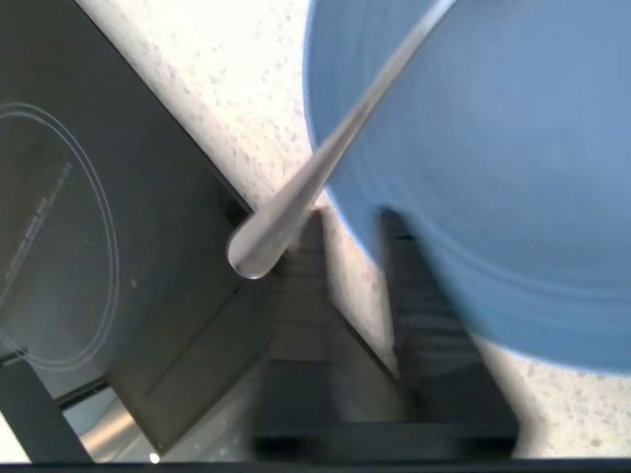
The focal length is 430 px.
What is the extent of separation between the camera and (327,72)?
0.544ft

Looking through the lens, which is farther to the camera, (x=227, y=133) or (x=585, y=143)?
(x=227, y=133)

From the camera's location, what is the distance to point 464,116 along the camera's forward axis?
0.518 ft

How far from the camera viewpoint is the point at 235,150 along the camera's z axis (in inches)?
8.67

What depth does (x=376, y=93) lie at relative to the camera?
0.540 ft

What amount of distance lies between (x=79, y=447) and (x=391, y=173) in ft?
1.067

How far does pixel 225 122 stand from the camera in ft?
0.723

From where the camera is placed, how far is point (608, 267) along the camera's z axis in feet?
0.474

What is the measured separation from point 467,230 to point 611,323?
0.181 feet

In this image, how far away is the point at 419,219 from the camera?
0.553ft

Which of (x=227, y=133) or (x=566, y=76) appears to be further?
(x=227, y=133)

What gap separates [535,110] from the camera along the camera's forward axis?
148 mm

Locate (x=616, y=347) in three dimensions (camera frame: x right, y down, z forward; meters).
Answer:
(0.094, 0.035, 0.134)

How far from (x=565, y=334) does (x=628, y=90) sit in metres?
0.081

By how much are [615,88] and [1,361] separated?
0.467 metres

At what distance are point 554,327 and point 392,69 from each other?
0.358ft

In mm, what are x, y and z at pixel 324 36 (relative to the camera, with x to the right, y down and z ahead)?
(3, -77, 164)

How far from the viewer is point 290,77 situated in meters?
0.199

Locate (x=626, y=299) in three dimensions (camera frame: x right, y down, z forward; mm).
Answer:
(102, 21, 140)

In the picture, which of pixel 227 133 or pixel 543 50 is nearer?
pixel 543 50

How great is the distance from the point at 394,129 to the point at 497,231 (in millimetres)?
55
